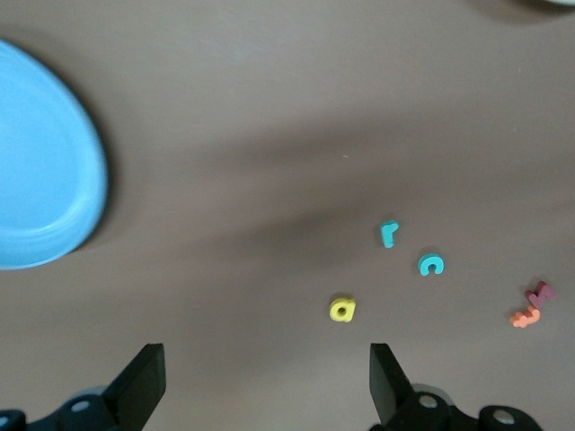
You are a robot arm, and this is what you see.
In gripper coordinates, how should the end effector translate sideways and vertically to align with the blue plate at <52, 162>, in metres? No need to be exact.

0.20m to the left / 0.10m up

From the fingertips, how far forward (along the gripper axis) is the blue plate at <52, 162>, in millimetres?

151mm

